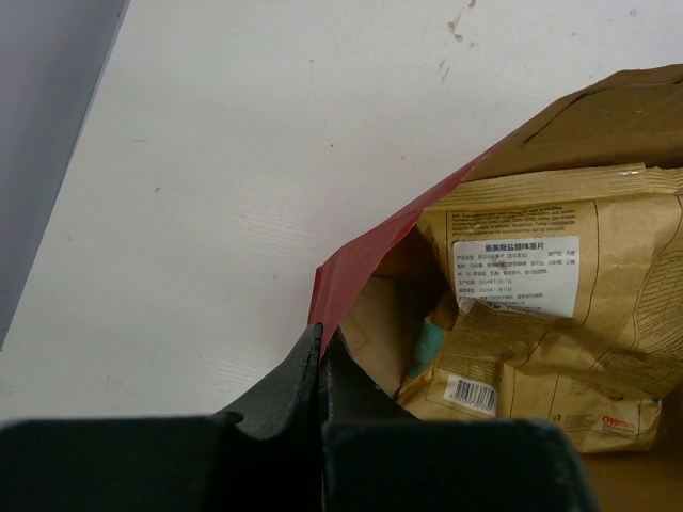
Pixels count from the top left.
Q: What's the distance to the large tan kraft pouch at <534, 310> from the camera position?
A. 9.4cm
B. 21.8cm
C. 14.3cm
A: B
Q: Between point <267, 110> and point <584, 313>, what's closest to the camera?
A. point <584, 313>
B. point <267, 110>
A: A
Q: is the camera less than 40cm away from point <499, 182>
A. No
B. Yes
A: B
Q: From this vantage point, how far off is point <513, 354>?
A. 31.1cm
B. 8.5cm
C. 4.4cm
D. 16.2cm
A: A
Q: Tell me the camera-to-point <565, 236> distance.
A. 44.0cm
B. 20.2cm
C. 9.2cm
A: B
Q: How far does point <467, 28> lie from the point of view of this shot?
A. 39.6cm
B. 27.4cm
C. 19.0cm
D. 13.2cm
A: A
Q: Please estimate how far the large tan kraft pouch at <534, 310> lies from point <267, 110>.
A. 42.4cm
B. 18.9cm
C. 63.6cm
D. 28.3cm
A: D
